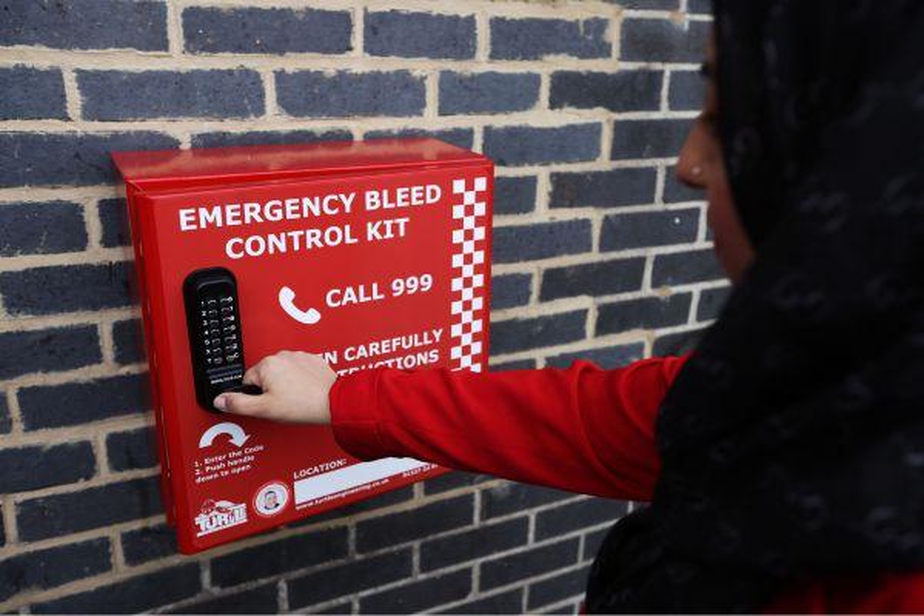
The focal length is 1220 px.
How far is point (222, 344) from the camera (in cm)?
127.5
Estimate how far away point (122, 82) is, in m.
1.326
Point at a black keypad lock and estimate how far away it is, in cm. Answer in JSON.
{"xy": [214, 334], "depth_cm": 126.5}
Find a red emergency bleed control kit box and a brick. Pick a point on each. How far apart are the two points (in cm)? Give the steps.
Red emergency bleed control kit box: pixel (301, 293), depth ≈ 131.5 cm
Brick: pixel (170, 94), depth ≈ 135.2 cm
Difference across the image ≈ 26.7 cm
Depth difference = 135.2 − 131.5 = 3.7 cm
Total distance = √(difference across the image² + depth difference²) = √(26.7² + 3.7²) = 27.0 cm
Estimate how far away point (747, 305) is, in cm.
99.3
